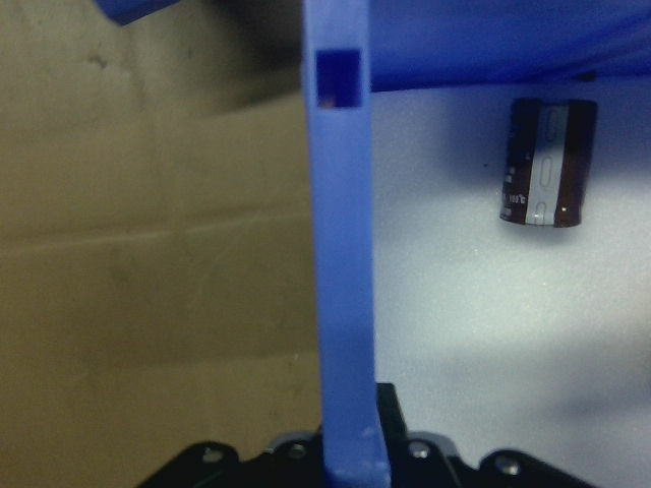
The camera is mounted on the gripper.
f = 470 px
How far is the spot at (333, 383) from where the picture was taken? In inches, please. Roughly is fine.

4 in.

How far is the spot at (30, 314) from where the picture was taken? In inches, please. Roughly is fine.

14 in.

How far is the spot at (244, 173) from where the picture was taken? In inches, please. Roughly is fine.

13 in.

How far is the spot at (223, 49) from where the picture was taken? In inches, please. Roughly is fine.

12 in.

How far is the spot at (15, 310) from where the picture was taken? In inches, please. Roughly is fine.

14 in.

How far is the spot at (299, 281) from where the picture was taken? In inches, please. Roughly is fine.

14 in.

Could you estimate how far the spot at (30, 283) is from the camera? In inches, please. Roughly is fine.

14 in.

